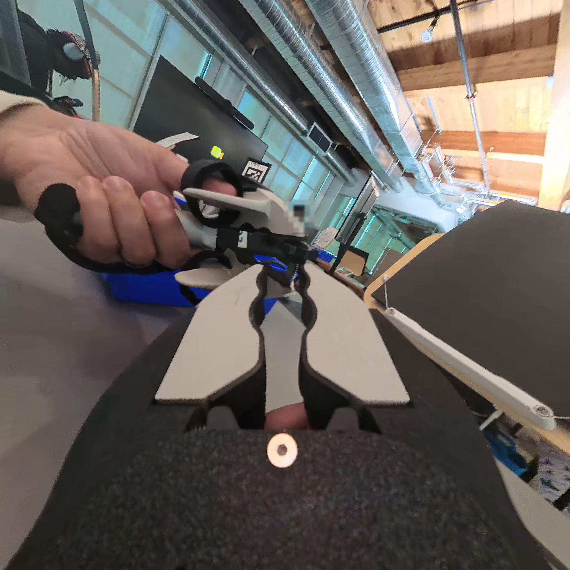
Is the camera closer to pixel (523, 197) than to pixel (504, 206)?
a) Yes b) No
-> b
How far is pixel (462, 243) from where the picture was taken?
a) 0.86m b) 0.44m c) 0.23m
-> b
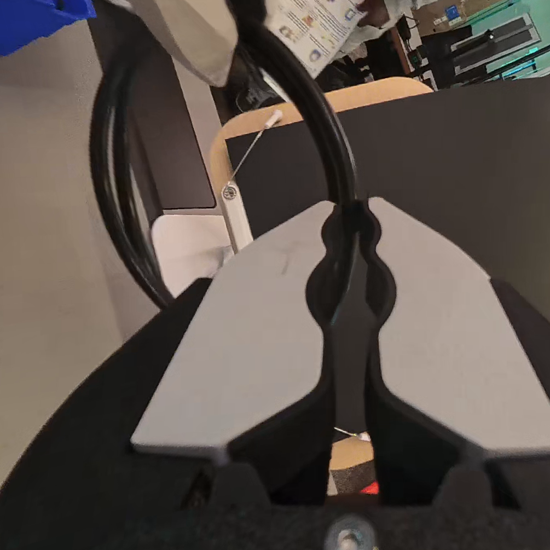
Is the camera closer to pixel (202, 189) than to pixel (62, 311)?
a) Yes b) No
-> b
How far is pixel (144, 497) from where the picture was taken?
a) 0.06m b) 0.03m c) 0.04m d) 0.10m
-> a
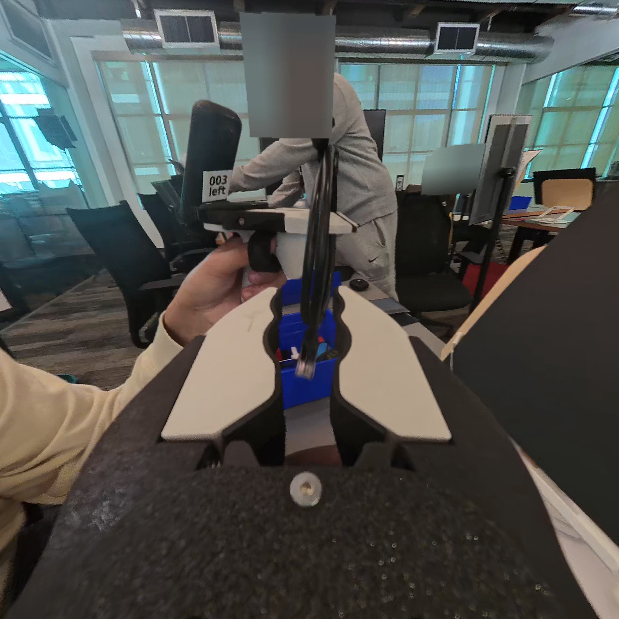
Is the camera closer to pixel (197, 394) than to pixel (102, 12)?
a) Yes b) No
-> a
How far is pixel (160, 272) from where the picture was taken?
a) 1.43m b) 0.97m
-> a
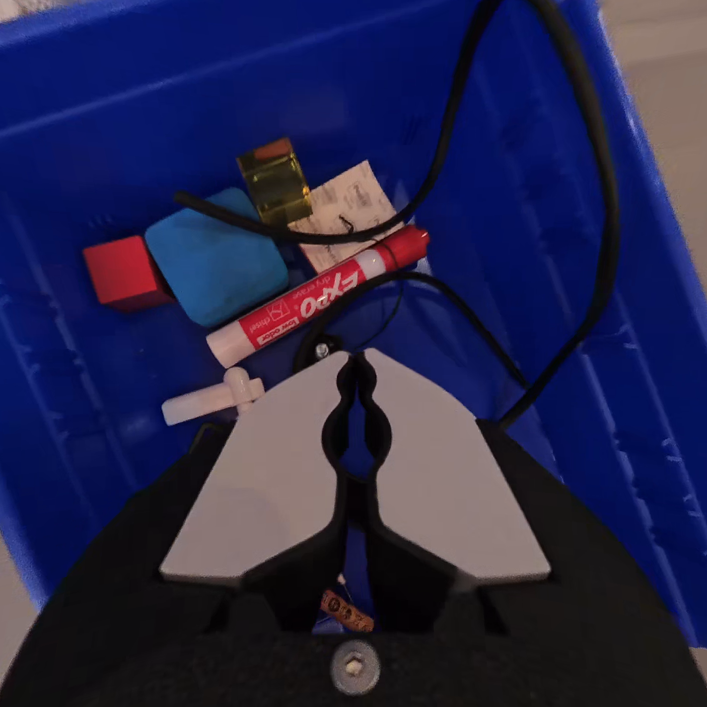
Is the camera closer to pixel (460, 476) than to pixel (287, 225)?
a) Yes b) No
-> a
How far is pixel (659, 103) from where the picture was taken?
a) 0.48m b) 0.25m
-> b
